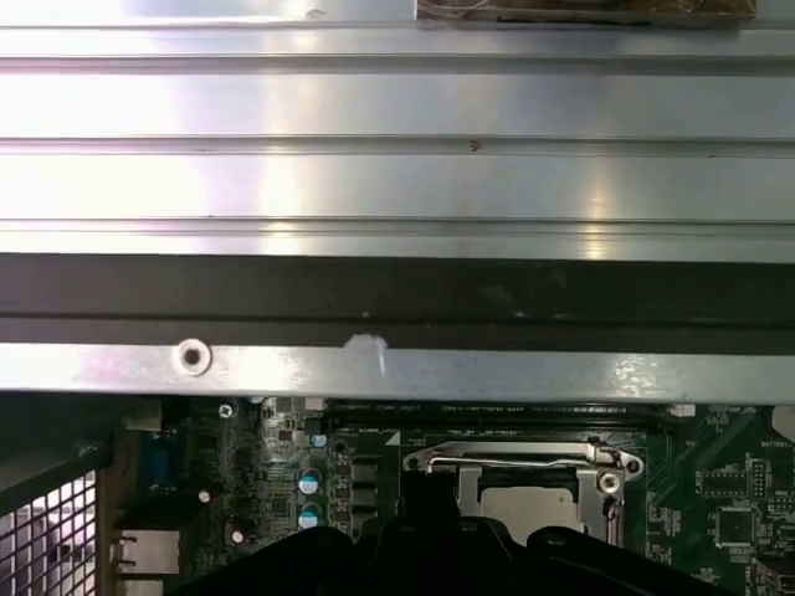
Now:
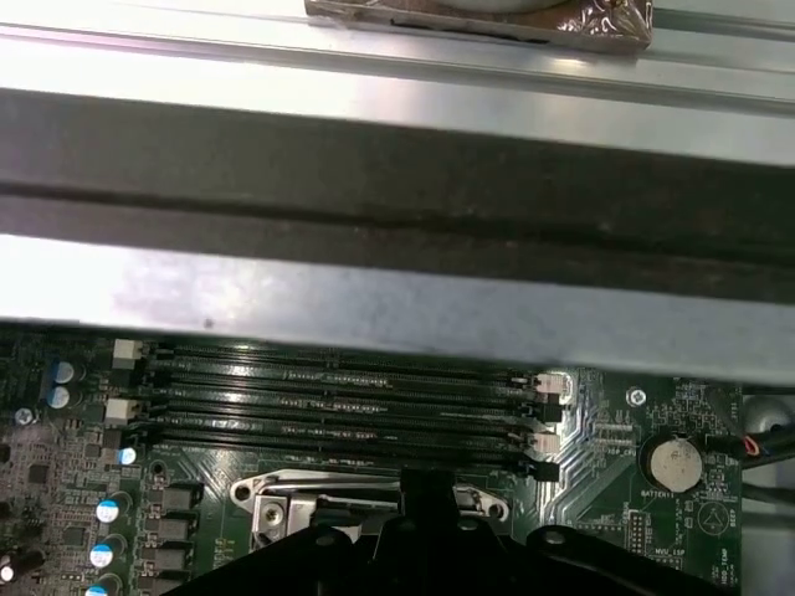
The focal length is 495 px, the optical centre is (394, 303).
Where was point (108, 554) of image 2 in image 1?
[312, 518]
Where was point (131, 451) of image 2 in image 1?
[323, 436]
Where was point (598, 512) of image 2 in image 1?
[722, 462]
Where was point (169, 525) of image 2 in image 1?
[358, 493]
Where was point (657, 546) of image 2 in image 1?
[777, 489]
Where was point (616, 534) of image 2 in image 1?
[740, 480]
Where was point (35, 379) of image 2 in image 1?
hidden
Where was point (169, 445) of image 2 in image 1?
[348, 427]
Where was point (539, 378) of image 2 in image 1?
hidden
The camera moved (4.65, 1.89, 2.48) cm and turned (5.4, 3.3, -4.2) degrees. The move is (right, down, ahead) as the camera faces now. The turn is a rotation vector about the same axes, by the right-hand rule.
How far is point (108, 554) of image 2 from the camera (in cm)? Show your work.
In image 1: (312, 518)
Lens distortion: small
Corrected for the turn = (312, 518) rotated by (-5.4, -3.3, 4.2) degrees = (259, 571)
Parallax in x = 259 − 108 = 151 px
Pixels from centre = 259 − 394 = -135 px
Depth = (focal length × move right − pixels from centre × move ahead) ÷ parallax = (495 × 4.65 − (-135) × 2.48) ÷ 151 = (2301.75 − (-334.8)) ÷ 151 = 2636.55 ÷ 151 = 17.5 cm
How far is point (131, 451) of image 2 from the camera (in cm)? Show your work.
In image 1: (323, 436)
Lens distortion: small
Corrected for the turn = (323, 436) rotated by (-5.4, -3.3, 4.2) degrees = (279, 482)
Parallax in x = 279 − 131 = 148 px
Pixels from centre = 279 − 394 = -115 px
Depth = (focal length × move right − pixels from centre × move ahead) ÷ parallax = (495 × 4.65 − (-115) × 2.48) ÷ 148 = (2301.75 − (-285.2)) ÷ 148 = 2586.95 ÷ 148 = 17.5 cm
